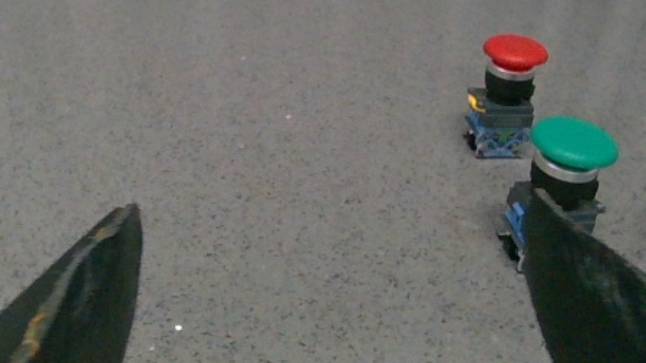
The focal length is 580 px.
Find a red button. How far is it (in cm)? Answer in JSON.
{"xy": [517, 53], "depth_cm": 34.7}
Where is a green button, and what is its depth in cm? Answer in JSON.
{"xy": [577, 145], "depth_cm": 26.3}
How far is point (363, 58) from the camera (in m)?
0.514
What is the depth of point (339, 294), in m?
0.280
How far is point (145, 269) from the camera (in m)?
0.293
